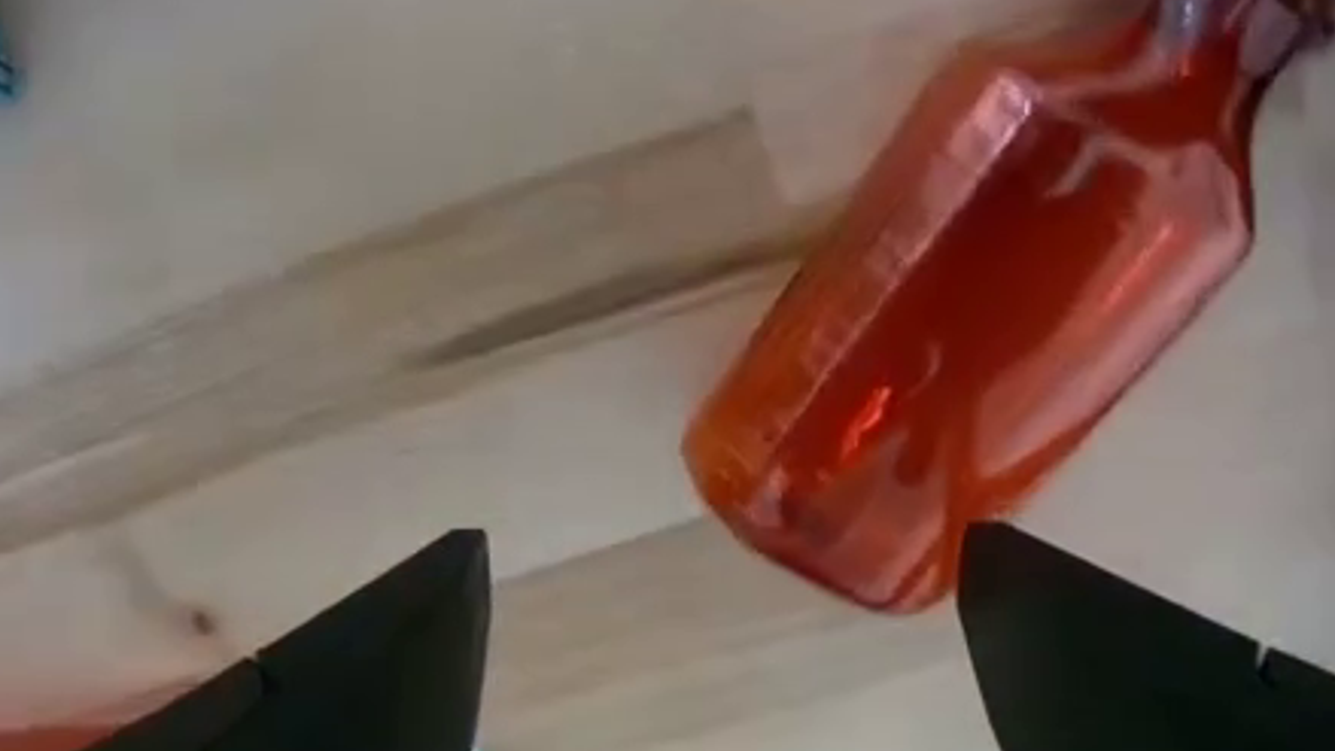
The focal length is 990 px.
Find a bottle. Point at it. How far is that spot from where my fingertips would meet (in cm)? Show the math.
Where the fingertips would meet: pixel (755, 583), depth ~ 10.9 cm
Bottle: pixel (1035, 241), depth ~ 11.5 cm
Ahead = object depth - fingertip depth = 11.5 - 10.9 = 0.6 cm
Right of the fingertips ~ 3.3 cm
Down from the fingertips ~ -3.9 cm
Total distance = sqrt(ahead**2 + right**2 + down**2) = sqrt(0.6**2 + 3.3**2 + (-3.9)**2) = 5.1 cm
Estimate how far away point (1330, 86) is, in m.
0.130
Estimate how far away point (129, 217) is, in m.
0.137
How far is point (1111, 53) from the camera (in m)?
0.114
